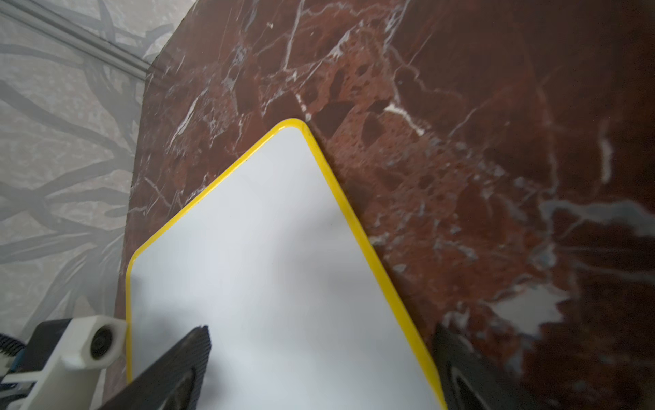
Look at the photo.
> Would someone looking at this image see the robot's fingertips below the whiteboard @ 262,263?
Yes.
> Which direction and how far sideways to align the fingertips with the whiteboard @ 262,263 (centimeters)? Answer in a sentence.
The arm's lateral step to align the jaws with the whiteboard @ 262,263 is 3.8 cm left.
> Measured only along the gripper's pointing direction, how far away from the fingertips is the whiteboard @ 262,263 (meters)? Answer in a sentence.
The gripper's remaining advance to be level with the whiteboard @ 262,263 is 0.054 m.
